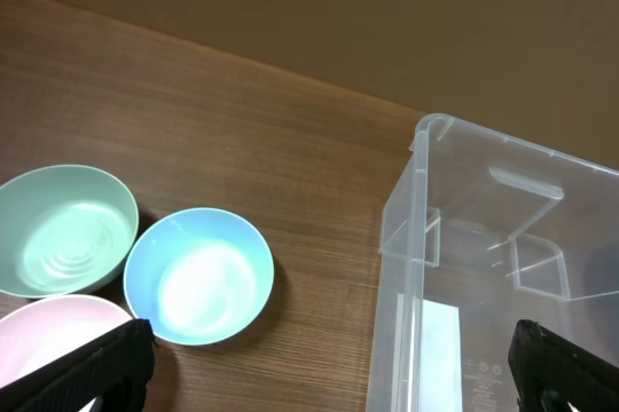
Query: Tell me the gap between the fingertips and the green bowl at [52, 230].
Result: 361mm
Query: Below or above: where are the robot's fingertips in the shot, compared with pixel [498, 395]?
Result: above
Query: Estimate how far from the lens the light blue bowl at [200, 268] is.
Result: 358mm
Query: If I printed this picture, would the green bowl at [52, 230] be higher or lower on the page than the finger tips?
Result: higher
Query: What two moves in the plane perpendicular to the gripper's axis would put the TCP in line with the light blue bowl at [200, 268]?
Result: 130mm to the left / 138mm down
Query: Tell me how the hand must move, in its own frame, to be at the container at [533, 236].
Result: 247mm to the right / 163mm down / 328mm forward
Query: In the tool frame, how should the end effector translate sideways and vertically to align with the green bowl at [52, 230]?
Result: 263mm to the left / 98mm down
